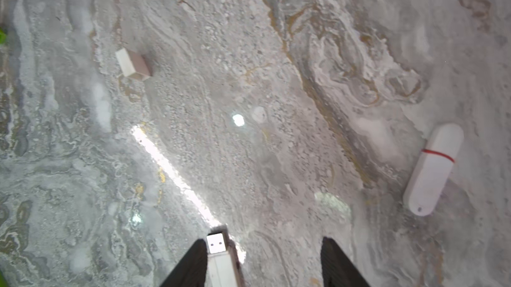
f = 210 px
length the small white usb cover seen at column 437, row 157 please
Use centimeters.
About 5.9 centimeters, I think.

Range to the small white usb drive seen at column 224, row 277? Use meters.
Its depth is about 0.149 meters.

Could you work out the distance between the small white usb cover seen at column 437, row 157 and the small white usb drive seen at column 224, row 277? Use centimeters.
Looks like 15.9 centimeters.

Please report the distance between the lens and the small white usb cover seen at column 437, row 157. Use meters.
Close to 0.134 meters.

